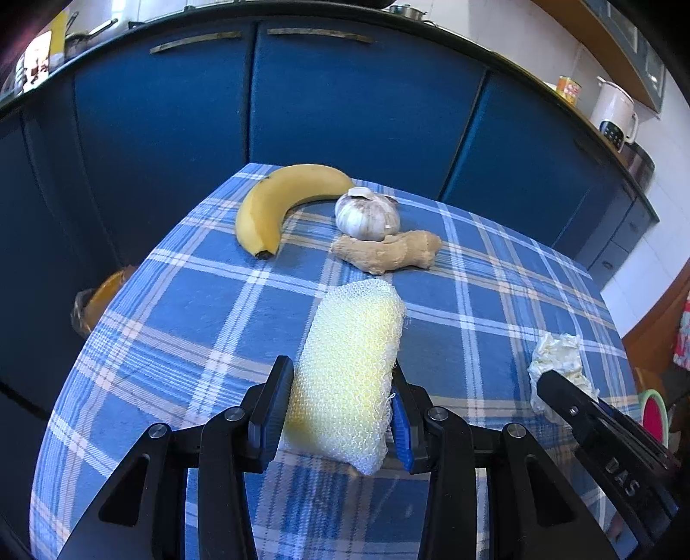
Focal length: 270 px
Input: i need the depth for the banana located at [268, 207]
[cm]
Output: 18.8cm.
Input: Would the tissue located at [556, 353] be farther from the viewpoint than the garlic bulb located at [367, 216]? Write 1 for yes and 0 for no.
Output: 0
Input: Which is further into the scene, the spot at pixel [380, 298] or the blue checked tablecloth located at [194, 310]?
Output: The blue checked tablecloth located at [194, 310].
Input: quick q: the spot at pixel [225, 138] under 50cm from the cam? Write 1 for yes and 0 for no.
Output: 1
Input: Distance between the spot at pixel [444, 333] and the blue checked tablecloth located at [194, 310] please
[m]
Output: 0.165m.
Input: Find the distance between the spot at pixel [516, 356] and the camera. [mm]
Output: 166mm.
